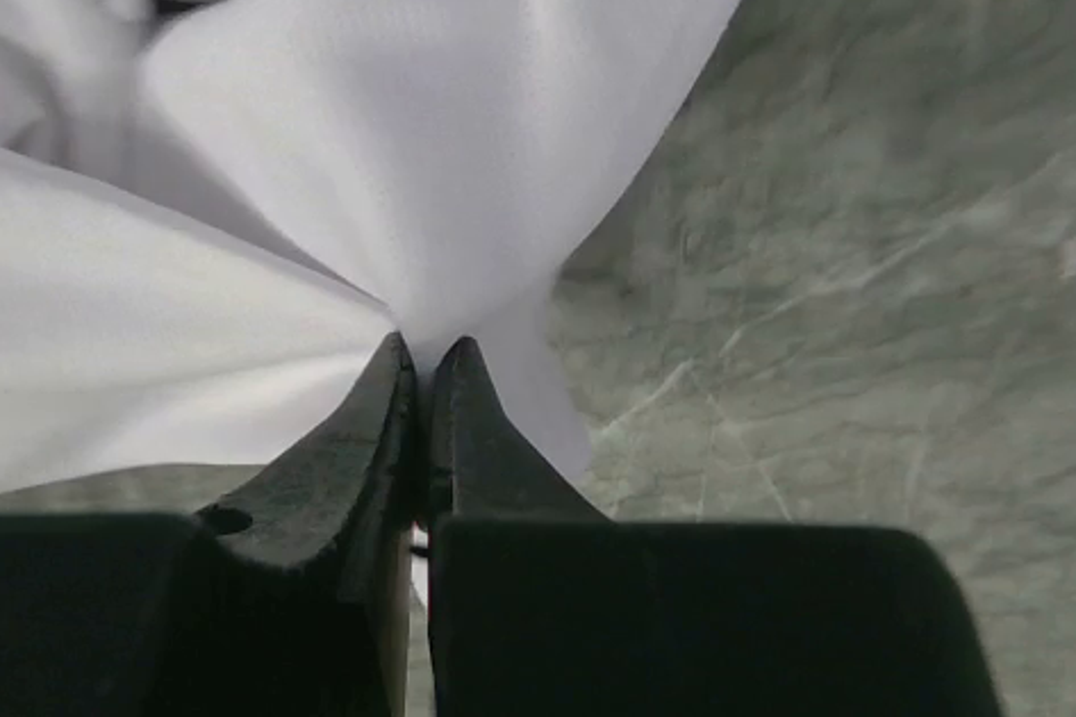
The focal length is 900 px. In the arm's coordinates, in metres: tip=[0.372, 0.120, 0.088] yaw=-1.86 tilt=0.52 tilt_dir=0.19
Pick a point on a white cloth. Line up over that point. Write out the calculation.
White cloth: at (44, 237)
Where the gripper would land: (520, 204)
Error right in the picture: about -0.087 m
Error up in the picture: about 0.005 m, after correcting for the viewing angle (in raw pixels, the point is below the landing spot)
Picture right, in the arm's axes = (cos(yaw), sin(yaw)) = (cos(-1.86), sin(-1.86)) = (-0.285, -0.958)
Picture up, in the arm's axes = (-sin(yaw), cos(yaw)) = (0.958, -0.285)
Move = error right * picture right + error up * picture up = -0.087 * (-0.285, -0.958) + 0.005 * (0.958, -0.285) = (0.030, 0.082) m
New position = tip + move = (0.372, 0.120) + (0.030, 0.082) = (0.402, 0.202) m
Distance to move = sqrt(0.030^2 + 0.082^2) = 0.087 m
Lined up before moving (within 0.02 m)? 0.087 >= 0.02, so no
